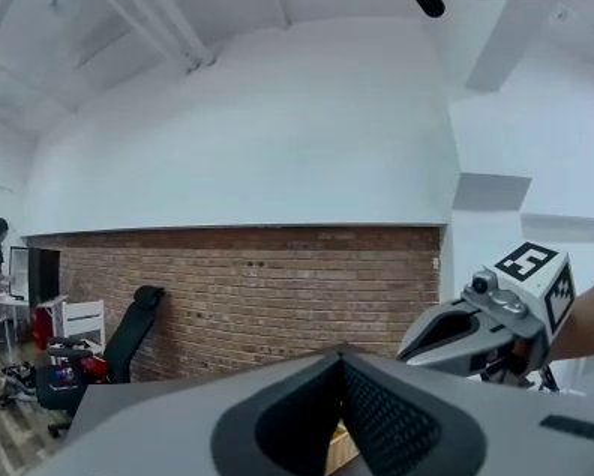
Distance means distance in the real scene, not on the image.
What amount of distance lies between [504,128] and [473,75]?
1.073ft

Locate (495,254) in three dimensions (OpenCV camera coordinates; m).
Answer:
(1.018, 0.086, 0.899)

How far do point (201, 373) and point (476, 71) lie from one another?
8.373 feet

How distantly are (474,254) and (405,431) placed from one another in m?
1.231

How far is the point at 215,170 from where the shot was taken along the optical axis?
1.470 metres

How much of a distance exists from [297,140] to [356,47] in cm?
89.1

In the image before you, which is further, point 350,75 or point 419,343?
point 350,75

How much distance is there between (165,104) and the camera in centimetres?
173.7

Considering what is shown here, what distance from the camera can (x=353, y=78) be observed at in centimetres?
129.7

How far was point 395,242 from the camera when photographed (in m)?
1.249

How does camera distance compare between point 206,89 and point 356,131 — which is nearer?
point 356,131

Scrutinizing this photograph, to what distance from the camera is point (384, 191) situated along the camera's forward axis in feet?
3.791

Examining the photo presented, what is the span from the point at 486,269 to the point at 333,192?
1.079 metres

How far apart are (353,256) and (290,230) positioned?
0.425m

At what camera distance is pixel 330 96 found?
131.8cm

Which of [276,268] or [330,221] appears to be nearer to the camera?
[330,221]

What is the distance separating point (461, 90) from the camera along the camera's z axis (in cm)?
89.6

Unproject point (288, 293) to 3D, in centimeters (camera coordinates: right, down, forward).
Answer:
(-5.5, 34.4, 139.1)

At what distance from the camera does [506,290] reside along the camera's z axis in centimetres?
16.5

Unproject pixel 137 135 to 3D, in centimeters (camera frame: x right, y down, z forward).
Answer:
(-145.6, -89.8, 178.4)

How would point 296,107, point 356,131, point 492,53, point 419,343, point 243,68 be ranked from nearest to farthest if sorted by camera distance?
1. point 419,343
2. point 492,53
3. point 356,131
4. point 296,107
5. point 243,68

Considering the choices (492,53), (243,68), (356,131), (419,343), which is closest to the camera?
(419,343)

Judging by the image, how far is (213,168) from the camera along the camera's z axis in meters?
1.475
